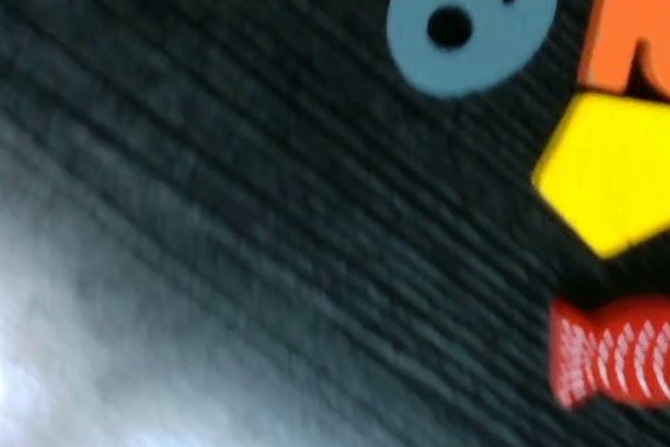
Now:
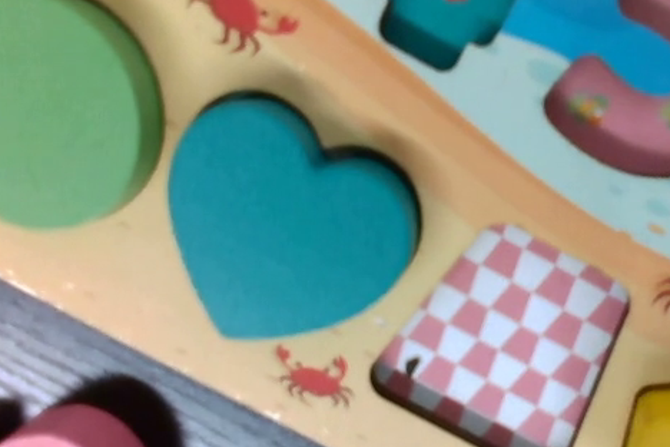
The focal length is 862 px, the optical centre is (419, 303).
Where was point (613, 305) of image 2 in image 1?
out of view
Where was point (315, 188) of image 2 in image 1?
out of view
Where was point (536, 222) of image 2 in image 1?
out of view
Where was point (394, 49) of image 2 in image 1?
out of view
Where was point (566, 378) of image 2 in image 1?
out of view
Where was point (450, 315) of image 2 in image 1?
out of view
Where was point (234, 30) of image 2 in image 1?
out of view
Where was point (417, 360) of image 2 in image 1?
out of view
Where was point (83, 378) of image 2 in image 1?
out of view
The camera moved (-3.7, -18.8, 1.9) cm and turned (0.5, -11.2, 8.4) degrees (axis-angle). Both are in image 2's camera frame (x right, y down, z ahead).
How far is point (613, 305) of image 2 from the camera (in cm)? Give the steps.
In image 1: out of view, so can't triangulate
Estimated depth ≈ 13.5 cm
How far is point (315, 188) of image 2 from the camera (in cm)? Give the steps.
In image 1: out of view, so can't triangulate
Estimated depth ≈ 12.6 cm
